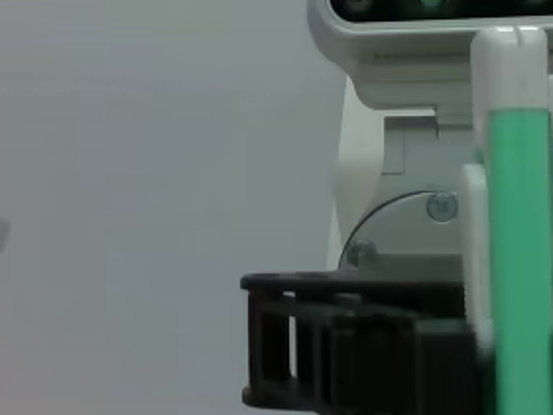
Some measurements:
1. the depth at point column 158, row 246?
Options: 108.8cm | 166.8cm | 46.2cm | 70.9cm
70.9cm
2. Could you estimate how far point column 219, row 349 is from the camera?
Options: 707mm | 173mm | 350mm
707mm
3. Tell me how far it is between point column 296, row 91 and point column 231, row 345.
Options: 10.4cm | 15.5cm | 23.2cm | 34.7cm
15.5cm
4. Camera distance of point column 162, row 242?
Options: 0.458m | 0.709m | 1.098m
0.709m
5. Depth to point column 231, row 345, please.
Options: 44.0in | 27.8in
27.8in
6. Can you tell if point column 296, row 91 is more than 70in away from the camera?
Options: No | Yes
No
